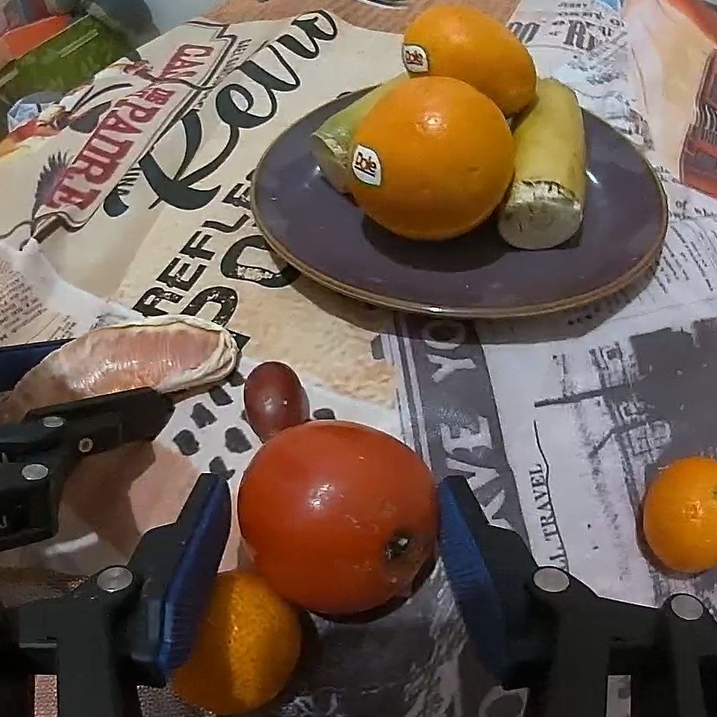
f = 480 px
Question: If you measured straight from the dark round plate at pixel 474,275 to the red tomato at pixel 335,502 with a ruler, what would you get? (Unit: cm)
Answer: About 11.3 centimeters.

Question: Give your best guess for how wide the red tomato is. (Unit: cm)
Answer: About 4.7 centimeters.

